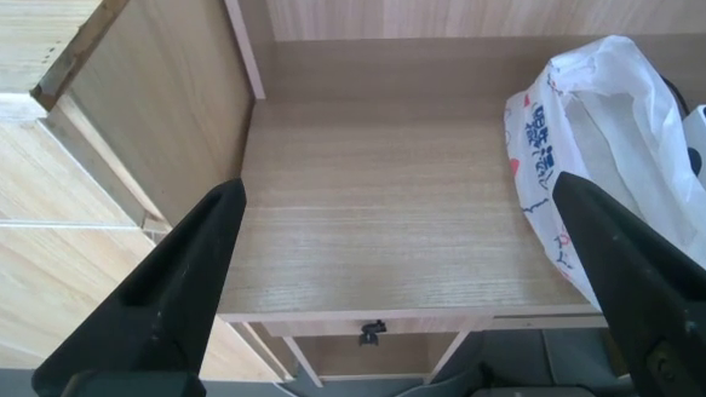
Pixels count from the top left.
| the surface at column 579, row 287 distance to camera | 16.2 in |
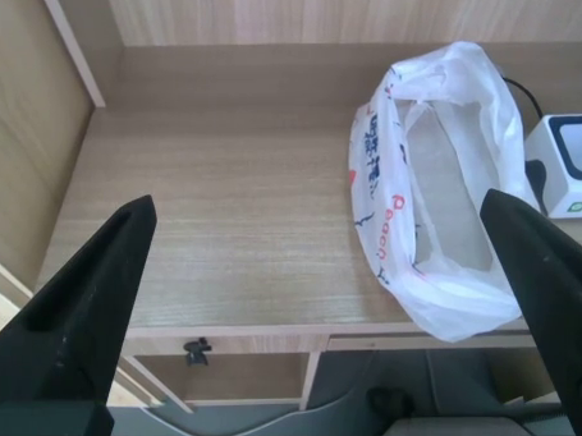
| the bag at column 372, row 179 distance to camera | 17.9 in |
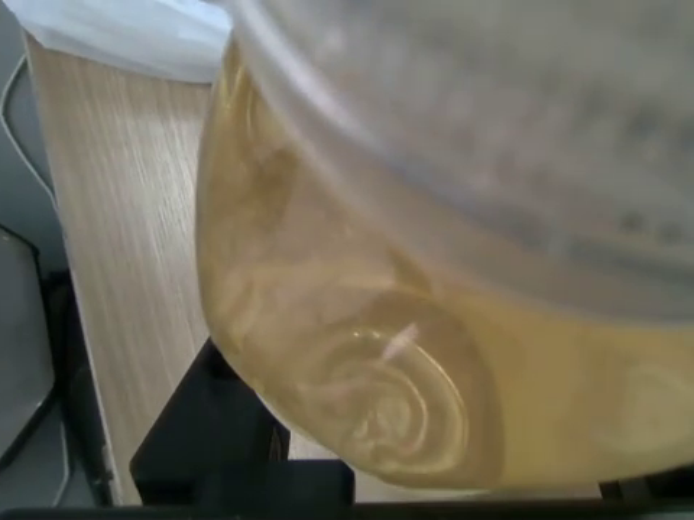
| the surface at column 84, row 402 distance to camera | 37.3 in |
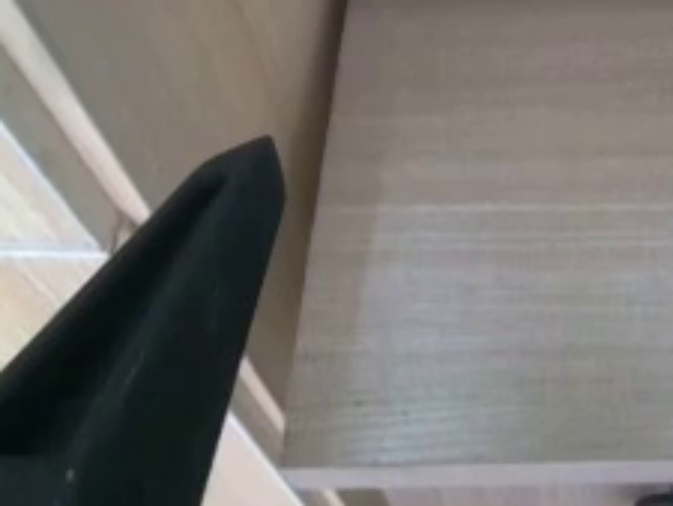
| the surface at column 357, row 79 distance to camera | 21.7 in |
